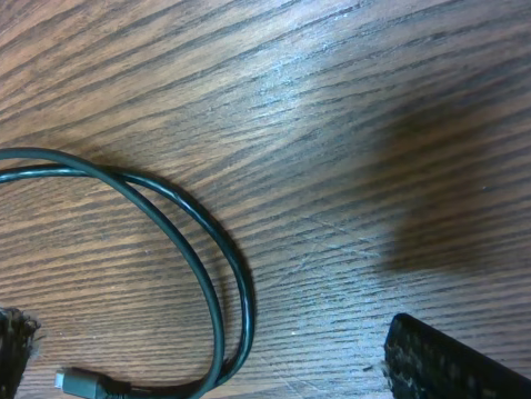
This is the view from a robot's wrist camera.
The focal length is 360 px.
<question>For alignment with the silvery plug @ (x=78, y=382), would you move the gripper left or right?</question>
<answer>Left.</answer>
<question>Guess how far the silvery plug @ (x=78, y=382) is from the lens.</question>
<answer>7.0 inches.</answer>
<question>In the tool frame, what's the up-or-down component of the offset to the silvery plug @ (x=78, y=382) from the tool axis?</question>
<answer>Down 3.4 inches.</answer>
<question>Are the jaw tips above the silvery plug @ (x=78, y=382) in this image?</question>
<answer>Yes.</answer>
